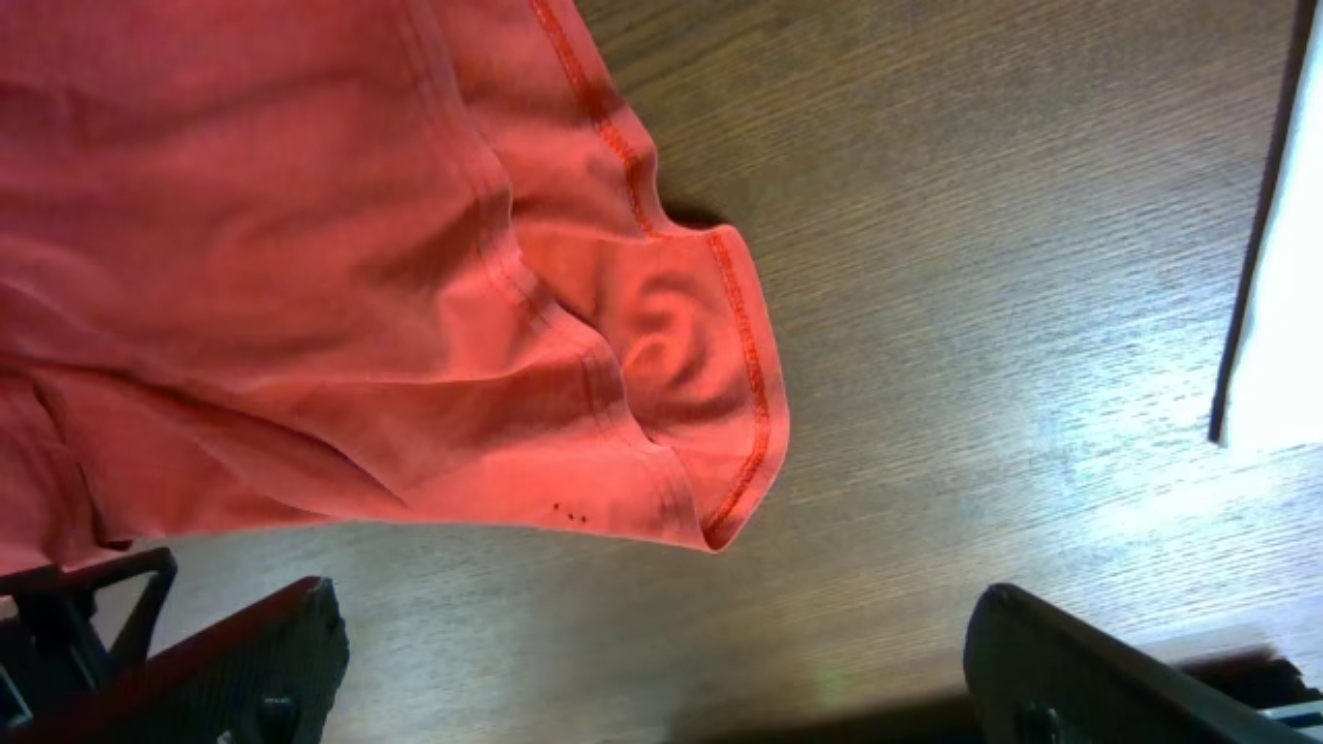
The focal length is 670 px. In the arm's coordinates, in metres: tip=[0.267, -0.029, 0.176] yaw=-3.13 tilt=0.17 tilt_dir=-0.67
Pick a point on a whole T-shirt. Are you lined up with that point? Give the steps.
Whole T-shirt: at (368, 311)
Where the gripper would land: (719, 314)
Offset right in the picture ≈ -0.147 m
Offset up in the picture ≈ -0.004 m
Picture right, in the arm's axes = (cos(yaw), sin(yaw)) = (cos(-3.13), sin(-3.13)) = (-1.000, -0.012)
Picture up, in the arm's axes = (-sin(yaw), cos(yaw)) = (0.012, -1.000)
Move = offset right · picture right + offset up · picture up = -0.147 · (-1.000, -0.012) + (-0.004) · (0.012, -1.000) = (0.147, 0.006) m
Target = tip + move = (0.267, -0.029) + (0.147, 0.006) = (0.414, -0.023) m
Length of the move = √(0.147² + 0.006²) = 0.147 m
Lined up (within 0.02 m)? 0.147 ≥ 0.02, so no
